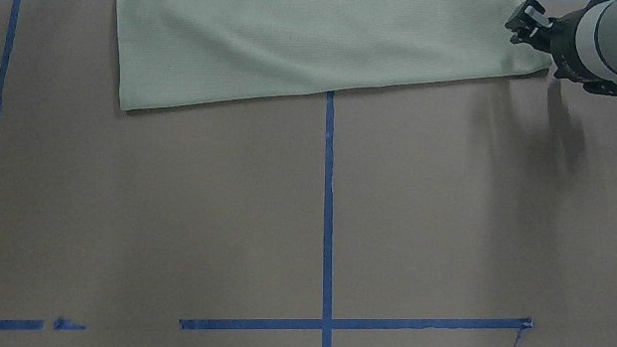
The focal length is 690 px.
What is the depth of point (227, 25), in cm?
86.0
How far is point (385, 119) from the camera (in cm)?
83.8
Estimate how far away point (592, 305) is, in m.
0.77
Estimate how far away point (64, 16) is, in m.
0.89
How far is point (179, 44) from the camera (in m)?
0.86
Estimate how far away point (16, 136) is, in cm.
82.6
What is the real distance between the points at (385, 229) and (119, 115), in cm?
34.3
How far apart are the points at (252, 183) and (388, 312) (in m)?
0.21
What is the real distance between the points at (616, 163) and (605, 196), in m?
0.04
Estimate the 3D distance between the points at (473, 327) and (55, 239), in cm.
47.8
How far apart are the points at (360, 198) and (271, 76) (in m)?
0.18
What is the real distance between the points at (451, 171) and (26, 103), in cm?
51.9
